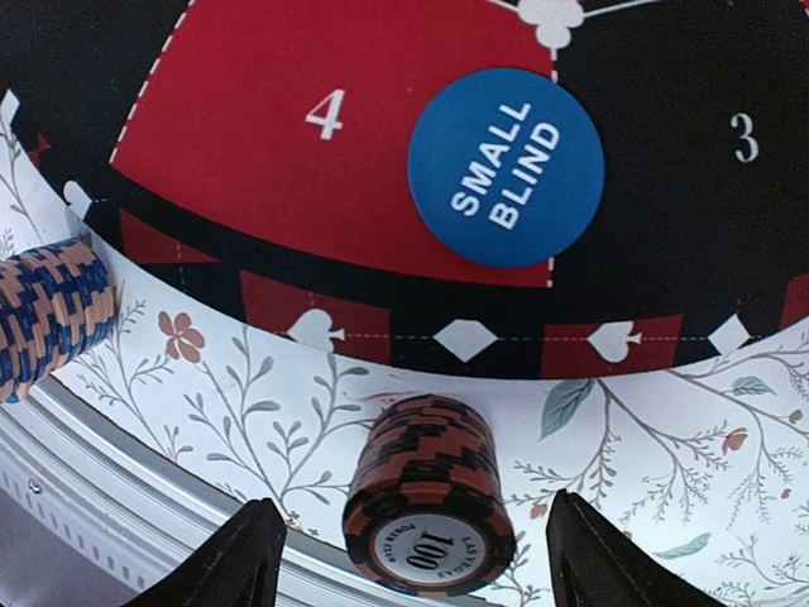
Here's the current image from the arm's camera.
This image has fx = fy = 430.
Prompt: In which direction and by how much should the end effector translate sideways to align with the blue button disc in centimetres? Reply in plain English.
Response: Approximately 2.2 centimeters to the right.

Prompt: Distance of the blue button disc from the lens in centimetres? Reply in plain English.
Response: About 9.6 centimeters from the camera.

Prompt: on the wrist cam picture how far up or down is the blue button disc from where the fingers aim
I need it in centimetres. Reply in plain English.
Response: Shift 7.6 centimeters up to line up.

